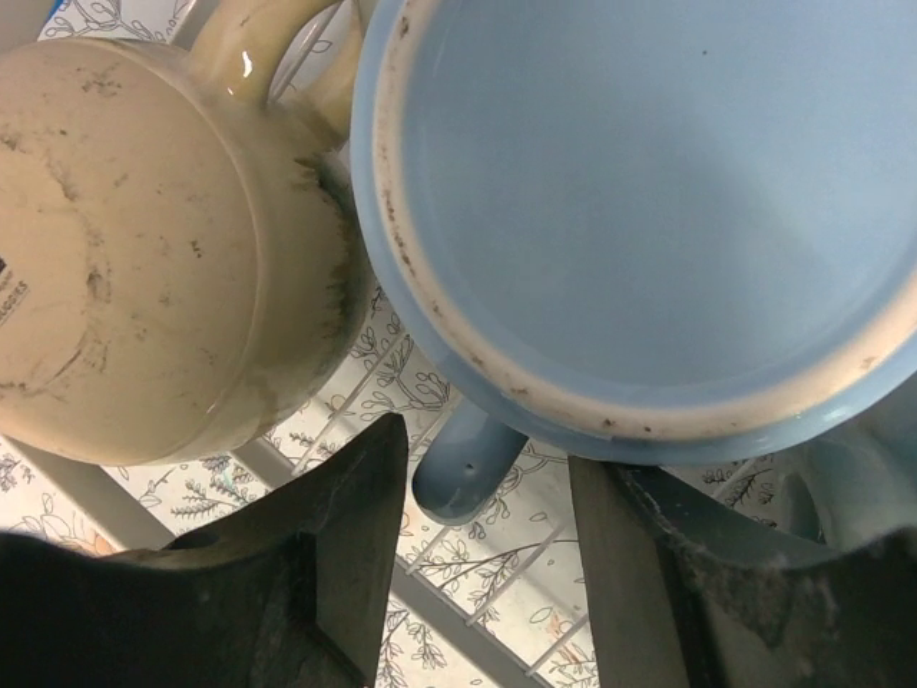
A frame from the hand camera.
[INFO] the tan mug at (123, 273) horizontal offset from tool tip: Left 7 cm.
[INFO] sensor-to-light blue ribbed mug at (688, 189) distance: 10 cm.
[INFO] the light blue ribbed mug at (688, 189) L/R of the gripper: Right.
